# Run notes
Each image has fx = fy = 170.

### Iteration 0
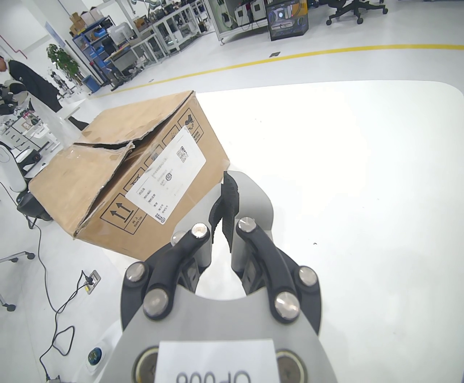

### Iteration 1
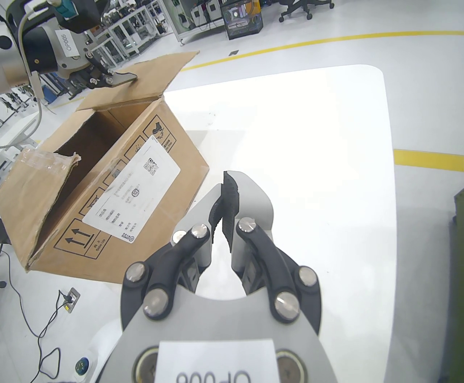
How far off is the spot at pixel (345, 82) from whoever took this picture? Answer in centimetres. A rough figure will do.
35
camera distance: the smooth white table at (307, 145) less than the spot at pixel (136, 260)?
nope
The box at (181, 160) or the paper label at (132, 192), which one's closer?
paper label
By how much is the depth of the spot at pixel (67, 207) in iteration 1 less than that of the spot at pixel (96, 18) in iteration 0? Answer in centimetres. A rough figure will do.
390
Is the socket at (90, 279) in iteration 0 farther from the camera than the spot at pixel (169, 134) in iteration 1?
yep
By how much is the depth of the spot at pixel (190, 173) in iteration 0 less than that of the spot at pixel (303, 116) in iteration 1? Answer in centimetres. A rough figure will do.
6
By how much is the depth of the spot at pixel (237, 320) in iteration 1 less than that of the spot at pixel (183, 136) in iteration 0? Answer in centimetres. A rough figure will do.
20
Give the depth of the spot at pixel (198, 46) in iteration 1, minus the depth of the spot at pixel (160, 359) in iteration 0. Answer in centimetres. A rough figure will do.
267
